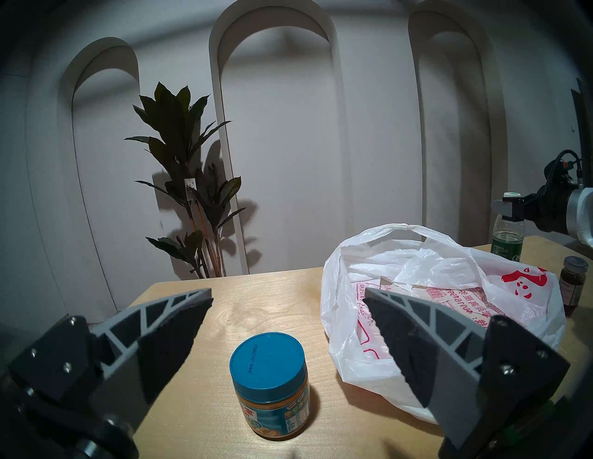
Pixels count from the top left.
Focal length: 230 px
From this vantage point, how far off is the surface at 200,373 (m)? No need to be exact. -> 0.30 m, roughly.
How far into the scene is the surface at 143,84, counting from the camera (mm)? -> Around 1255 mm.
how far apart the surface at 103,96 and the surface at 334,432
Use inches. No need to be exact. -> Best guess: 90 in.
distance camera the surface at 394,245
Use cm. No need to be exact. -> The camera is 50 cm from the surface at 394,245.
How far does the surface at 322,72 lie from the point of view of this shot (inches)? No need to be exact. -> That's 57 in.
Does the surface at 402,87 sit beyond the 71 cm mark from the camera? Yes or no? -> yes
